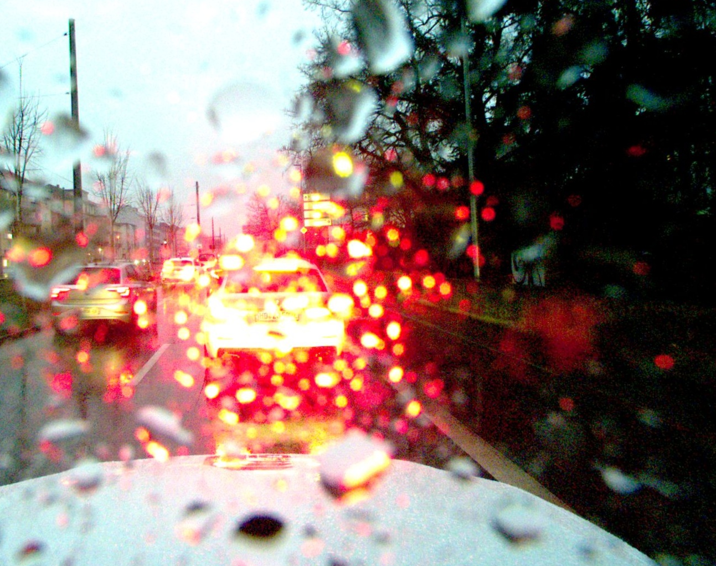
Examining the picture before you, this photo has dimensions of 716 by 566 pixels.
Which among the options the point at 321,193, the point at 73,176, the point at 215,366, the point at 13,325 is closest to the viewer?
the point at 215,366

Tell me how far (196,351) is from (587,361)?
5113 mm

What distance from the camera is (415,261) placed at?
63.9 ft

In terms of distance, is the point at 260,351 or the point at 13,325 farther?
the point at 13,325

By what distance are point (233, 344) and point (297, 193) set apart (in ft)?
99.2

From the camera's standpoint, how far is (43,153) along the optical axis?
42.3 feet

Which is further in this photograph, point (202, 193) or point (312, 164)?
point (202, 193)

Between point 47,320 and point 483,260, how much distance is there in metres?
11.0

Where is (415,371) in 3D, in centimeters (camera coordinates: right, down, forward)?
(59, 98, 652)

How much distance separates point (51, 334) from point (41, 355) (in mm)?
1506

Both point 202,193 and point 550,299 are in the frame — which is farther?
point 202,193

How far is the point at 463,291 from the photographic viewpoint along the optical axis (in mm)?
12104

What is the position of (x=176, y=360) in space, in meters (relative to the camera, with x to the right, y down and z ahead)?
(-2.12, 0.91, 6.02)

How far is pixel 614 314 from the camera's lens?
7581 mm

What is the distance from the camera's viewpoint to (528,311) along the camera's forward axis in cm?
961

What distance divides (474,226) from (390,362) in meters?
7.11

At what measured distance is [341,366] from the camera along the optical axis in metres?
6.54

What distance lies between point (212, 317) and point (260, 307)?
0.59 metres

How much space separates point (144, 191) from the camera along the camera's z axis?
32.1 m

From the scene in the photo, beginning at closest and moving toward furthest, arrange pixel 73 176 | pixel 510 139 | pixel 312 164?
1. pixel 510 139
2. pixel 73 176
3. pixel 312 164

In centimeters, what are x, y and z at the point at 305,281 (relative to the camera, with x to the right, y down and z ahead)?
(-66, -3, 650)

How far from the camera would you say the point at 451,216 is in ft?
55.9

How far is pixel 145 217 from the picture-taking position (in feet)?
106
